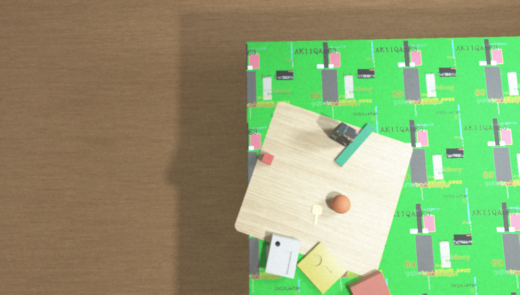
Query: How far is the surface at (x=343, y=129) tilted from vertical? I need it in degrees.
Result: 89
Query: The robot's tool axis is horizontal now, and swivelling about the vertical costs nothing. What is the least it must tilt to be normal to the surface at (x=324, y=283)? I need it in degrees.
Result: 90
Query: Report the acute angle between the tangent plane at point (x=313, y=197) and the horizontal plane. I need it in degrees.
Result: 0
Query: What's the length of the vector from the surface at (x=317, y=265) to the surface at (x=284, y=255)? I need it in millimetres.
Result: 113
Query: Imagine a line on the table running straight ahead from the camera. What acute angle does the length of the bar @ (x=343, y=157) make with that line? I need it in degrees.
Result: 45
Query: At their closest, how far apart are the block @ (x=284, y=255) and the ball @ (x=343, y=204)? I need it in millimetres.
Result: 133
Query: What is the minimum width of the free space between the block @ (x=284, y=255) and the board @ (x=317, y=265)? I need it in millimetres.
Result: 6
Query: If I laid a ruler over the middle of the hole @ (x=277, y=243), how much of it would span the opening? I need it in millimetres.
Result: 16
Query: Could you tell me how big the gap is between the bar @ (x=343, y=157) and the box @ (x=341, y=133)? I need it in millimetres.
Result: 7
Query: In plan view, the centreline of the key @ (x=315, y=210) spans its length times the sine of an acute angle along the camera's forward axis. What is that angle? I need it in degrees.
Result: 82
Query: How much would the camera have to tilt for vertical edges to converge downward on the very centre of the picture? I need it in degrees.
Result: 7
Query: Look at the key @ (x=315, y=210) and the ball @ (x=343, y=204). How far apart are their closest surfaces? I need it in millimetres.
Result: 31
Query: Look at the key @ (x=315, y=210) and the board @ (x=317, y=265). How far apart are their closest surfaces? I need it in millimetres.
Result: 50
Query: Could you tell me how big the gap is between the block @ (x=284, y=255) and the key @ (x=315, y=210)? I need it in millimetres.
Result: 64
